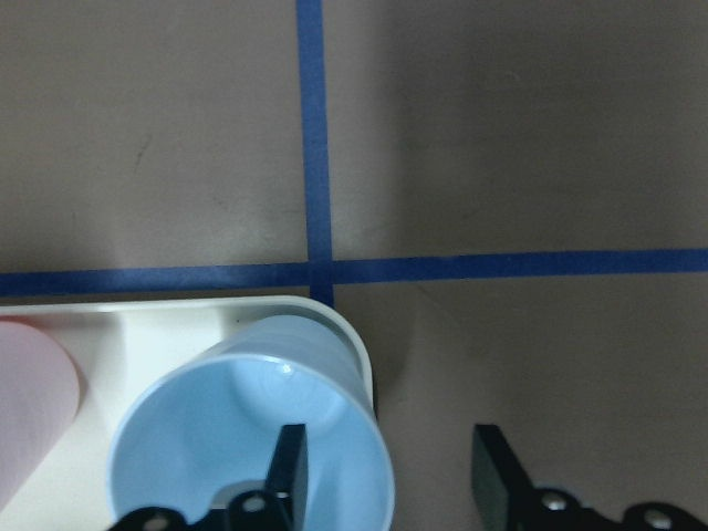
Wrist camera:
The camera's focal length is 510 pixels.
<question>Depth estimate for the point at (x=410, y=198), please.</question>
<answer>~0.207 m</answer>
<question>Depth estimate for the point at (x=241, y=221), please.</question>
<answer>~0.208 m</answer>
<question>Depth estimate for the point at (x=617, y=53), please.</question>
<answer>~0.199 m</answer>
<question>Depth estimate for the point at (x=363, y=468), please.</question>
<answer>~0.167 m</answer>
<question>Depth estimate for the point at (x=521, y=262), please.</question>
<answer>~0.212 m</answer>
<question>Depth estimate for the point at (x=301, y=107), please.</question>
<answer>~0.201 m</answer>
